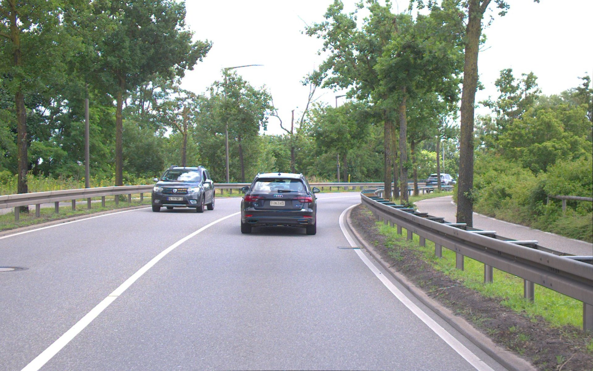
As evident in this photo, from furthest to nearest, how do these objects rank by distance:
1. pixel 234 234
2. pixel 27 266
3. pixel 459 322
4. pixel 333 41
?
1. pixel 333 41
2. pixel 234 234
3. pixel 27 266
4. pixel 459 322

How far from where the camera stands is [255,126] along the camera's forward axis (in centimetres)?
6579

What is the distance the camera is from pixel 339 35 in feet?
128

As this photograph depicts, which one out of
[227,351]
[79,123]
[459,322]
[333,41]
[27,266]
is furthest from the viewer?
[79,123]

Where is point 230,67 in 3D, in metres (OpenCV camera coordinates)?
(-3.99, -7.08, 66.24)

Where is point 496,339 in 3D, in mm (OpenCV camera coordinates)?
(1783, 1387, 9346)

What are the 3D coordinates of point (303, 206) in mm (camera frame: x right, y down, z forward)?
(196, 544, 23609)

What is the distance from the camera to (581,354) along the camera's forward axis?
8075 mm

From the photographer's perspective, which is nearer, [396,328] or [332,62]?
[396,328]

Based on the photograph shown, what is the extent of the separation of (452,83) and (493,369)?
2271 centimetres

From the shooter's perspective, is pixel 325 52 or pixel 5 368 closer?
pixel 5 368

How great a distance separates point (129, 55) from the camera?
40598mm

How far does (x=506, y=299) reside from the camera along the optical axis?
11.4m

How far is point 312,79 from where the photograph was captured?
39712 mm

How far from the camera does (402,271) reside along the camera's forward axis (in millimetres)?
16015

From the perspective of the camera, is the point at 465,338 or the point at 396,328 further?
the point at 396,328

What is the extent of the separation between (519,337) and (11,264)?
974 cm

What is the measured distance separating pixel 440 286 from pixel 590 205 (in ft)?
38.3

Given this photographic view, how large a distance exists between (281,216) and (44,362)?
49.8 feet

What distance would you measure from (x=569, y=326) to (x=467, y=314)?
1.58 metres

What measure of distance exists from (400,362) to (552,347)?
48.0 inches

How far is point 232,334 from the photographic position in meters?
9.82

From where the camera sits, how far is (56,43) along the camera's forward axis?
98.7ft
